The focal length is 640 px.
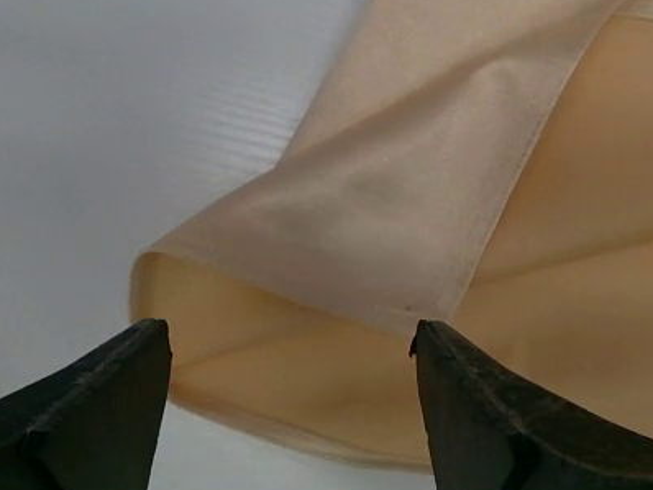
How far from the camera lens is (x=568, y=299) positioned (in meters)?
0.205

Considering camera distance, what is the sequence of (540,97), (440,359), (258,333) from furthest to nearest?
(258,333)
(540,97)
(440,359)

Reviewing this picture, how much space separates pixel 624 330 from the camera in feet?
0.667

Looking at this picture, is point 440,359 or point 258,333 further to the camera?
point 258,333

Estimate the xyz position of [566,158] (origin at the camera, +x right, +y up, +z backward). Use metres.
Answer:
(0.074, 0.027, -0.200)

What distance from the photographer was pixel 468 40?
0.667ft

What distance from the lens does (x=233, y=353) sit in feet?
0.742

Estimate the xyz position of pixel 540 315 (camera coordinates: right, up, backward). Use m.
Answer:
(0.069, -0.023, -0.208)

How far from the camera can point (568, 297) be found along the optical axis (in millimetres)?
205

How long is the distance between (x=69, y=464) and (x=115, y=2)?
179mm

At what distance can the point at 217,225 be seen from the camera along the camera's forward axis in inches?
8.74

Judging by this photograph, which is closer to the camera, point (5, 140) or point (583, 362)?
point (583, 362)

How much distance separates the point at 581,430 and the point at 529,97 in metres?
0.142

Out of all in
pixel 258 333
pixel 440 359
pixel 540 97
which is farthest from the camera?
pixel 258 333

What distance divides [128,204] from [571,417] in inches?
7.09

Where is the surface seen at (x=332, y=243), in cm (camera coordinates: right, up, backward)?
(0.2, 0.0, -21.8)

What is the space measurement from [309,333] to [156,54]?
4.31 inches

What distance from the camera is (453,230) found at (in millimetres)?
210

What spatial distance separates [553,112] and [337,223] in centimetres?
7.7

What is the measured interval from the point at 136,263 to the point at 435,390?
132 millimetres

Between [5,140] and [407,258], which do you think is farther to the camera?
[5,140]

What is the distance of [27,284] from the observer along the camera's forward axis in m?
0.240

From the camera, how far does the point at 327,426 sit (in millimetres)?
224
